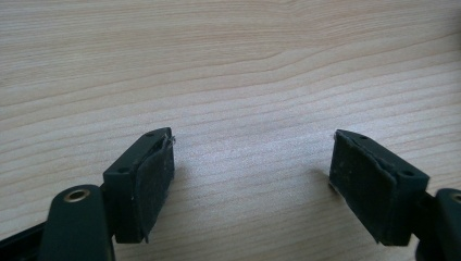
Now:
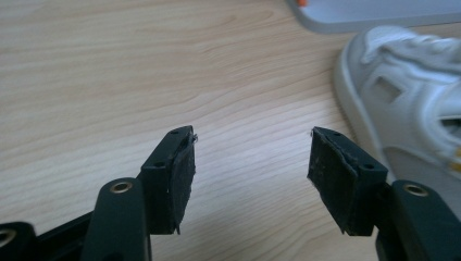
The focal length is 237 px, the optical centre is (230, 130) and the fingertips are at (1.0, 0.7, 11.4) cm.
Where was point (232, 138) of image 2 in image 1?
[330, 108]
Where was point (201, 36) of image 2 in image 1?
out of view
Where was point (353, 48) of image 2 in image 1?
out of view
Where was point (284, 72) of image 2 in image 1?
[393, 32]
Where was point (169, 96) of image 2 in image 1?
[246, 49]
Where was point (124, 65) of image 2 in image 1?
[191, 11]
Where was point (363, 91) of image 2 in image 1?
out of view
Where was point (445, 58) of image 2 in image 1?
out of view
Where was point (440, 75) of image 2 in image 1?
out of view
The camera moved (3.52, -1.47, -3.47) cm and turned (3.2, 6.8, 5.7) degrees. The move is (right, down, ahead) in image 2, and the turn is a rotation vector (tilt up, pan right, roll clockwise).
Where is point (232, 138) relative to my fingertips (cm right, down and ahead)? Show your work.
In image 1: (330, 108)
Lens distortion: small
Corrected for the turn = (330, 108) rotated by (-3.2, -6.8, -5.7) degrees = (296, 114)
Parallax in x = 296 - 232 = 64 px
Pixels from centre = 296 - 230 = 66 px
Depth = (focal length * move right - pixels from centre * move ahead) / parallax = (237 * 3.52 - 66 * (-3.47)) / 64 = (834.24 - (-229.02)) / 64 = 1063.26 / 64 = 16.6 cm
Right of the camera = (x - centre x) * depth / focal length = (232 - 230) * 16.6 / 237 = 0.1 cm
Down from the camera = (y - centre y) * depth / focal length = (138 - 130) * 16.6 / 237 = 0.6 cm
Offset = (right, down, depth) - fingertips = (0.1, 0.6, 16.6) - (1.0, 0.7, 11.4) = (-0.9, -0.1, 5.2) cm
Is that point where the fingertips would close? no
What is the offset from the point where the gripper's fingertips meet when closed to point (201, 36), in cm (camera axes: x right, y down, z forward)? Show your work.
In image 1: out of view, so can't triangulate
Depth by eye ≈ 22.3 cm
Right of the camera = (x - centre x) * depth / focal length = (201 - 230) * 22.3 / 237 = -2.7 cm
Down from the camera = (y - centre y) * depth / focal length = (36 - 130) * 22.3 / 237 = -8.8 cm
Offset = (right, down, depth) - fingertips = (-2.7, -8.8, 22.3) - (1.0, 0.7, 11.4) = (-3.7, -9.5, 10.9) cm
Is that point where the fingertips would close? no
